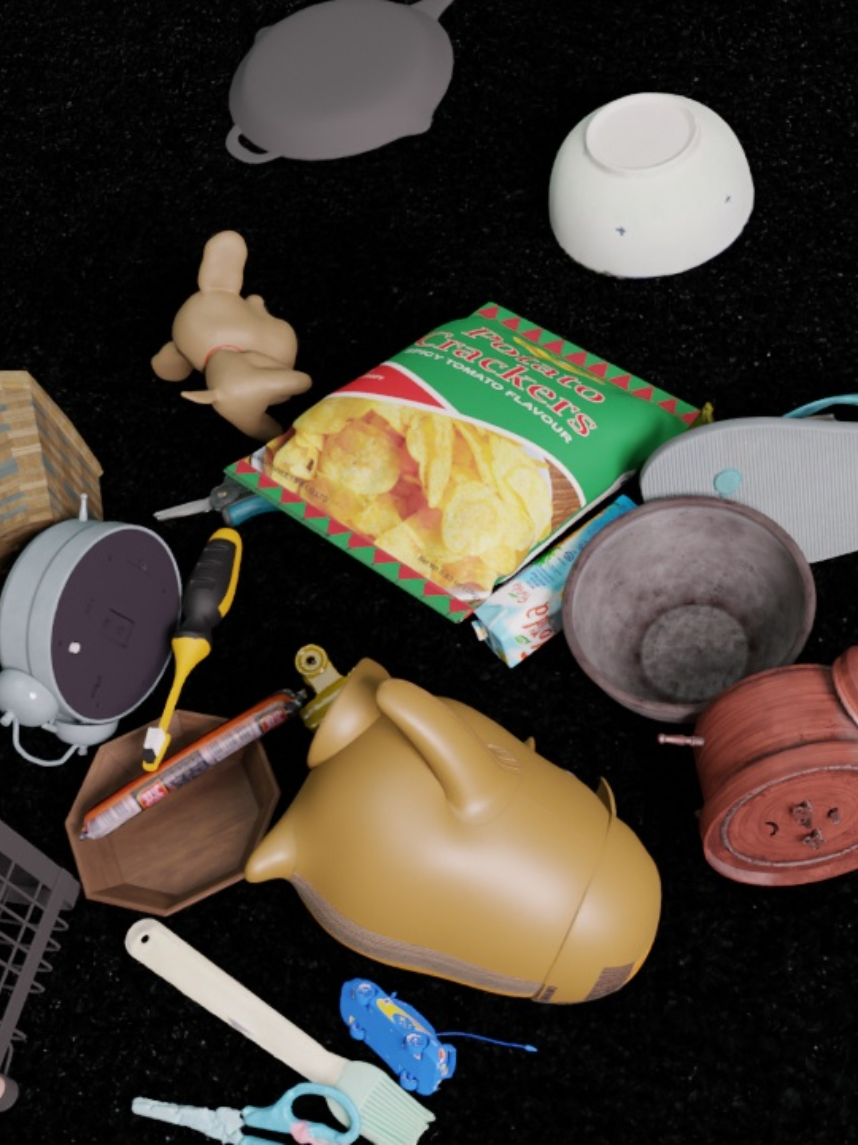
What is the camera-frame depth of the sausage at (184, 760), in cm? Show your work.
Opposite edges: (79, 833), (303, 691)
Real size across the line of sight ≈ 15.6 cm
Size in the image = √((303 − 79)² + (833 − 691)²) = 265 px
Focal length ≈ 1460 px
Depth = focal length × real size ÷ size in the image = 1460 × 15.6 ÷ 265 = 85.9 cm
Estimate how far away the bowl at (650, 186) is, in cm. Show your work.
Opposite edges: (549, 186), (754, 186)
Real size across the line of sight ≈ 15.0 cm
Size in the image = 754 − 549 = 205 px
Depth = focal length × real size ÷ size in the image = 1460 × 15.0 ÷ 205 = 106.8 cm
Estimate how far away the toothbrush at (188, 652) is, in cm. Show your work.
Opposite edges: (237, 532), (143, 767)
Real size across the line of sight ≈ 15.9 cm
Size in the image = √((237 − 143)² + (767 − 532)²) = 253 px
Depth = focal length × real size ÷ size in the image = 1460 × 15.9 ÷ 253 = 91.8 cm
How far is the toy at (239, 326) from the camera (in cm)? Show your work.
Opposite edges: (242, 236), (160, 378)
Real size across the line of sight ≈ 11.4 cm
Size in the image = √((242 − 160)² + (378 − 236)²) = 164 px
Depth = focal length × real size ÷ size in the image = 1460 × 11.4 ÷ 164 = 101.5 cm
